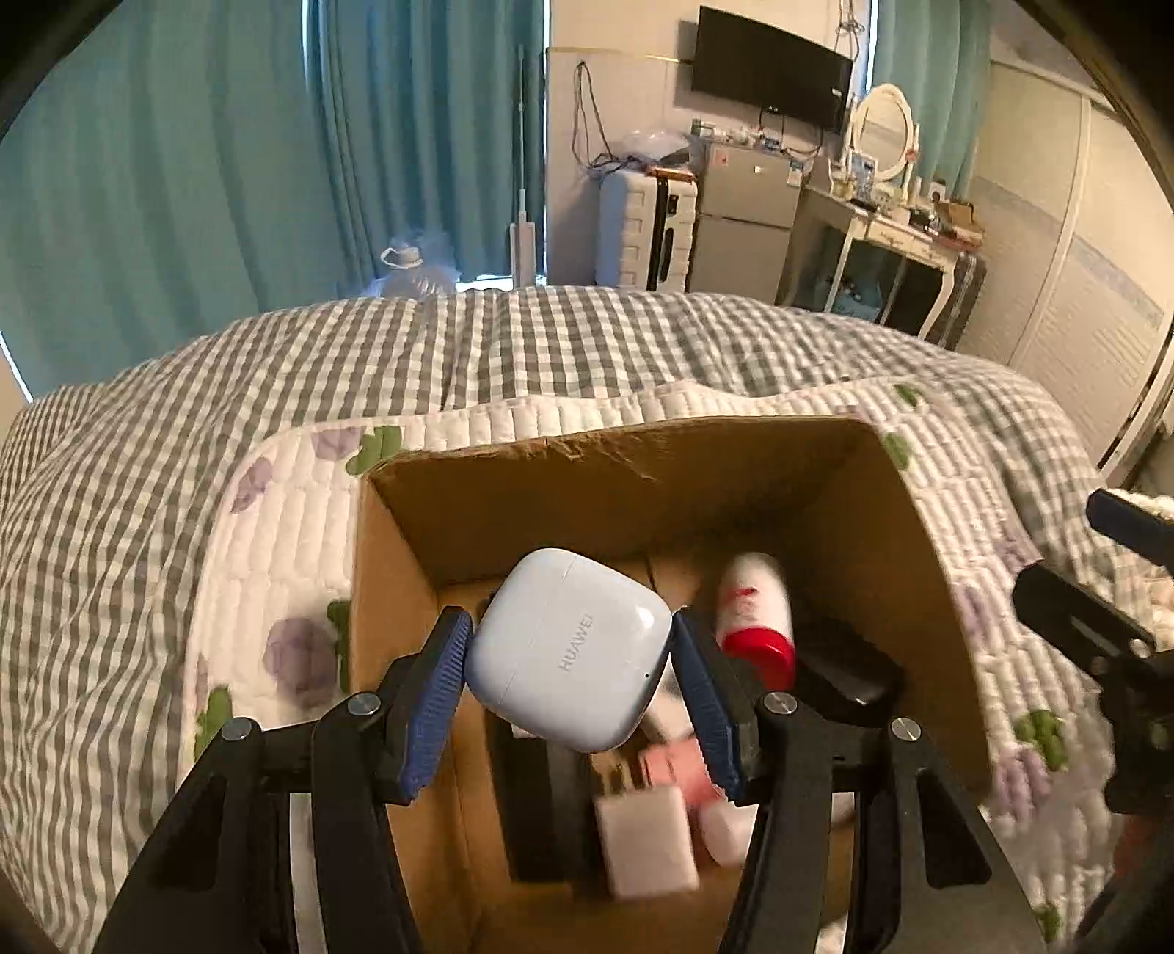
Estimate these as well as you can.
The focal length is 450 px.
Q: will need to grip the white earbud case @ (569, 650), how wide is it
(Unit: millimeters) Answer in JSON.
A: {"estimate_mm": 48}
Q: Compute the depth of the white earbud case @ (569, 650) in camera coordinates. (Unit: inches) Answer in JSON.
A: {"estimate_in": 4.2}
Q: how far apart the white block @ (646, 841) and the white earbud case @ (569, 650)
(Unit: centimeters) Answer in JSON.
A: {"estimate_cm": 12.3}
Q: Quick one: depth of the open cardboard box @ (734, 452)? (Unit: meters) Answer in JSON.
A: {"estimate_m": 0.181}
